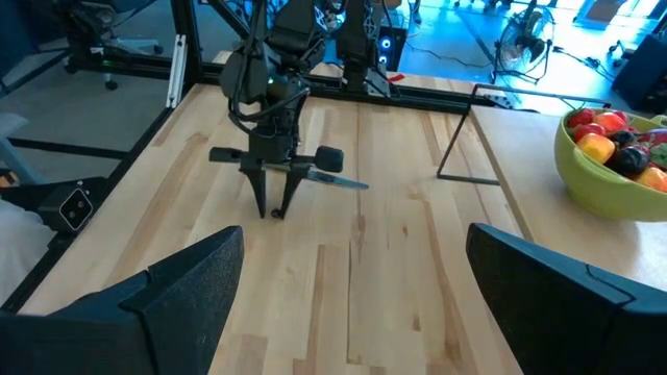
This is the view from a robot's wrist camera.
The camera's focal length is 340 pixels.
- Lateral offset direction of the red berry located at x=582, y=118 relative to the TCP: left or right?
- Right.
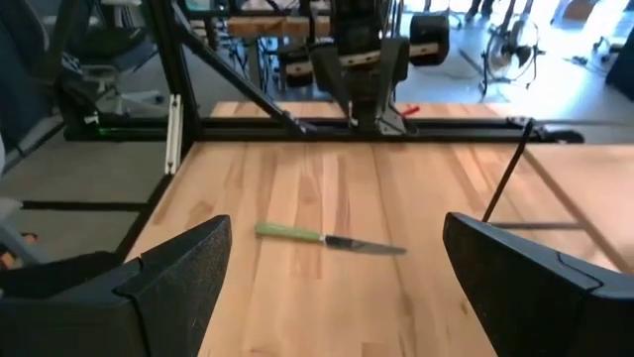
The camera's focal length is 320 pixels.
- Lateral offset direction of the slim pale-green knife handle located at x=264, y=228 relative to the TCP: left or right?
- Left.
